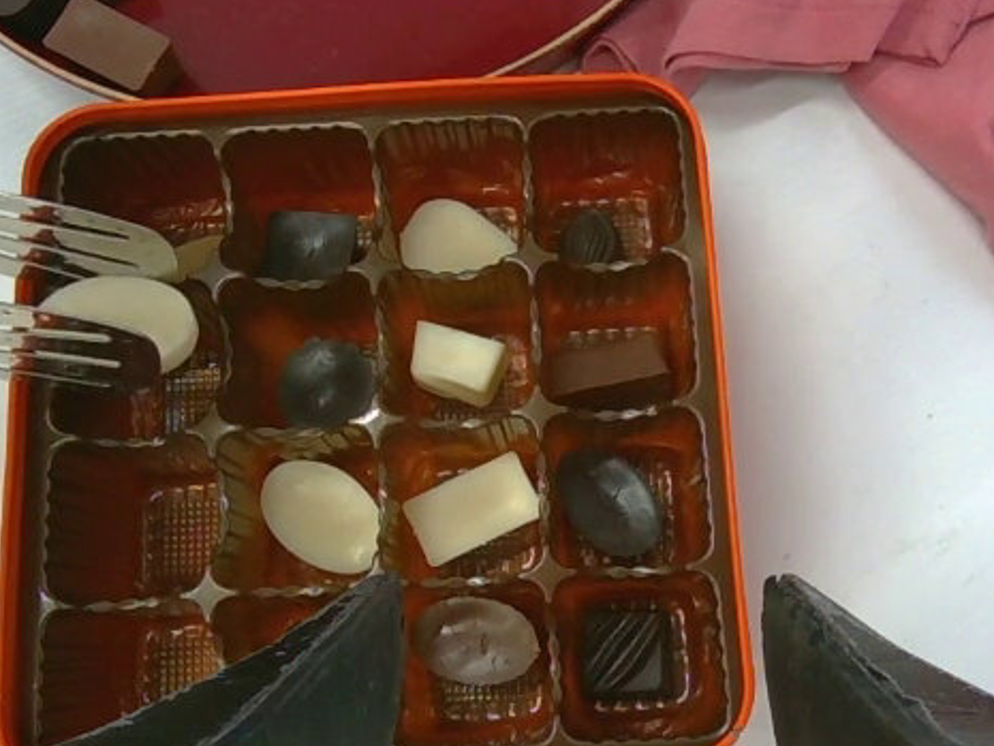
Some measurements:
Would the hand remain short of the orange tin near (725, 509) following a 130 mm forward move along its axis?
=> Nope.
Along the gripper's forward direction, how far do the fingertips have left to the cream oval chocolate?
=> 95 mm.
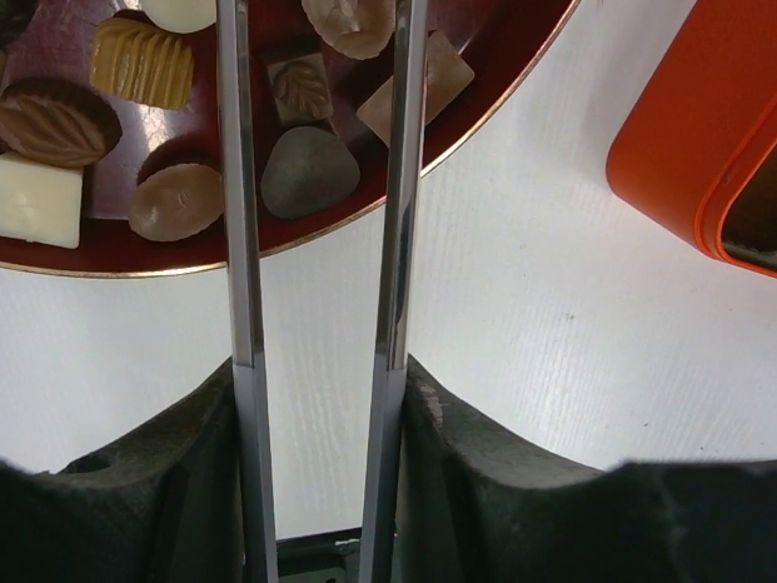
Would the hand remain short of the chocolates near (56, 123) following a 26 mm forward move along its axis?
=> Yep.
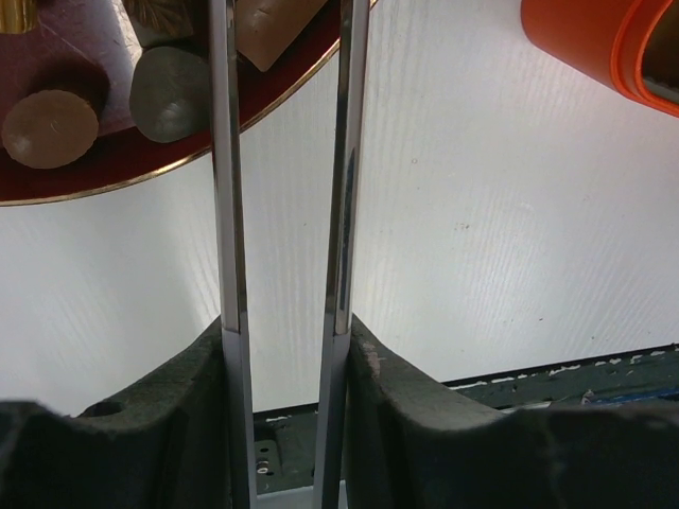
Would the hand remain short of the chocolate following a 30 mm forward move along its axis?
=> Yep.
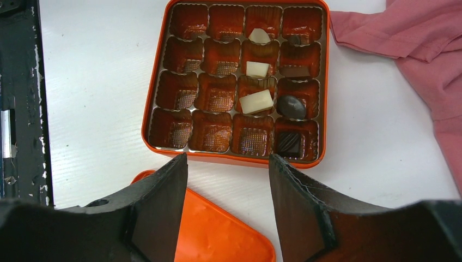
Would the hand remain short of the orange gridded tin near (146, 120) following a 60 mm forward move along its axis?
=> Yep.
